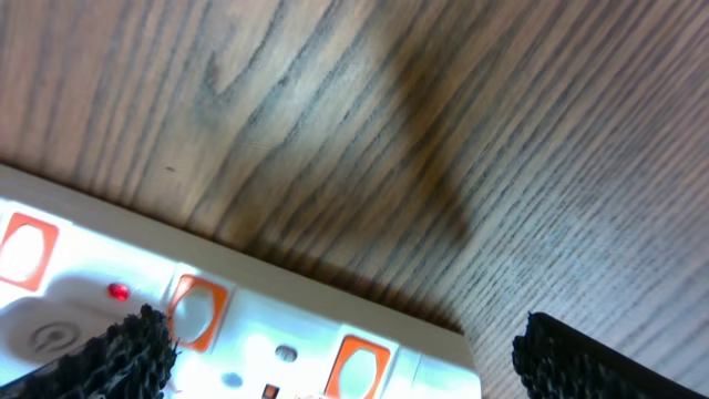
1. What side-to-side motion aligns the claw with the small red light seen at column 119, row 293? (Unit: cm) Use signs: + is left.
7
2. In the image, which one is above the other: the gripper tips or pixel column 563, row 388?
the gripper tips
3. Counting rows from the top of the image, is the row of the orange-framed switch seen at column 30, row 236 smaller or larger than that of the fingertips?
smaller
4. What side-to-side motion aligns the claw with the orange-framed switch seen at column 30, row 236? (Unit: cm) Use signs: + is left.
10
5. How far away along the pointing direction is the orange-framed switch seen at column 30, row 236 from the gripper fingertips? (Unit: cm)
2
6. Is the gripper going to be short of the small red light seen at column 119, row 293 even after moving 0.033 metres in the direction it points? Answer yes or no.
no
